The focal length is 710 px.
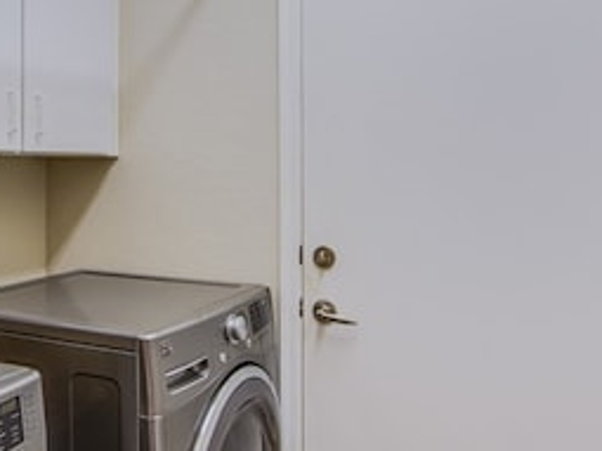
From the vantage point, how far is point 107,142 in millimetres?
2195

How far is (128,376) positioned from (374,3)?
47.9 inches

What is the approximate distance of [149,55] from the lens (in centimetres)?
222

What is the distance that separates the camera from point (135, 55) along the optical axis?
7.34 feet

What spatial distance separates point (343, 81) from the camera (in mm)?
2052

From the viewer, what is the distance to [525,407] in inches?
78.5

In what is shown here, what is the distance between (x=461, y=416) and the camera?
2.04 m

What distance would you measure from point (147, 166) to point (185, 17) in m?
0.50

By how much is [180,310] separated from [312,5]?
38.1 inches

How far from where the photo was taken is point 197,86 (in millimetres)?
2186

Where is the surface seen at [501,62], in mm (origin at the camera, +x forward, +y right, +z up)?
(1923, 495, 426)

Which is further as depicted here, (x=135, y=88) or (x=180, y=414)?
(x=135, y=88)

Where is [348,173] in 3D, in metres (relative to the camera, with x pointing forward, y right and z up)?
(2.07, 0.12, 0.15)

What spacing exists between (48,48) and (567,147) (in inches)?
53.9

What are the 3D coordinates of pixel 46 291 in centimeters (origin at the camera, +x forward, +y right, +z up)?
(197, -74, -19)

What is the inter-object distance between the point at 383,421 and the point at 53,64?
1.37 metres

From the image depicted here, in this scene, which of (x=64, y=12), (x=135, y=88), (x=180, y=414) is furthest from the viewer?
(x=135, y=88)

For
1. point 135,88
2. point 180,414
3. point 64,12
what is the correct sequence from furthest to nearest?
1. point 135,88
2. point 64,12
3. point 180,414

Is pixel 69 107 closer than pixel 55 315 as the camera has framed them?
No

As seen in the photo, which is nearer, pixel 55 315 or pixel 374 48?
pixel 55 315

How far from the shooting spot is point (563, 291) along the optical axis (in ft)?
6.35

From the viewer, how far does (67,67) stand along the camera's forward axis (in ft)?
6.37

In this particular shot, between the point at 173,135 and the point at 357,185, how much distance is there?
61cm
